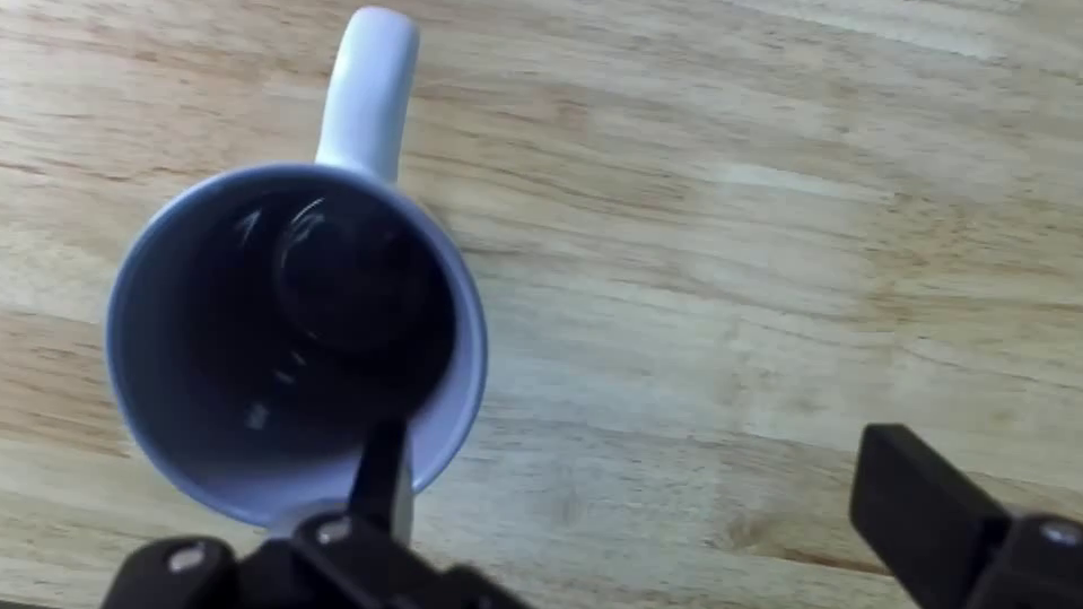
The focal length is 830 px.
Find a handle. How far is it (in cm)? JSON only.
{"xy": [370, 85], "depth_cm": 19.0}
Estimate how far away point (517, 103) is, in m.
0.295
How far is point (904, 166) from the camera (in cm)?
30.6
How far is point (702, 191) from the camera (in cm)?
30.6
